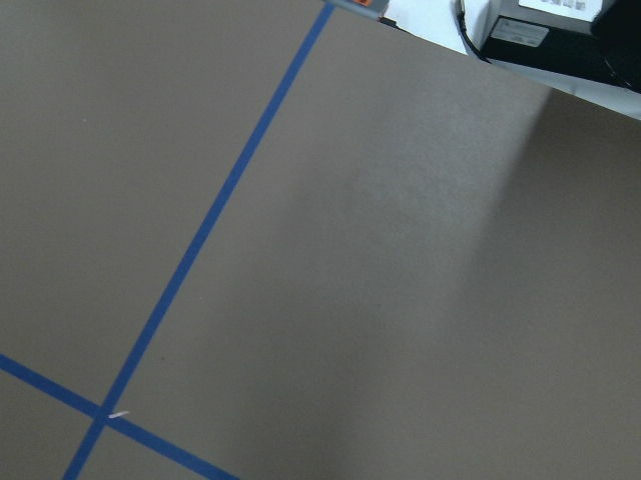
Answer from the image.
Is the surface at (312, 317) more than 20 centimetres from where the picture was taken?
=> Yep
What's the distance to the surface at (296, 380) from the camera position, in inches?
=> Around 14.0 inches
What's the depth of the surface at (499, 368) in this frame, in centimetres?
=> Around 35.3 centimetres
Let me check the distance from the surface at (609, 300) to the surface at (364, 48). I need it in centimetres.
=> Around 29.4 centimetres
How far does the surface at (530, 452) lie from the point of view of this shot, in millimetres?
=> Around 340 millimetres
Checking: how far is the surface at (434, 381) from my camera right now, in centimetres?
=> Around 35.2 centimetres
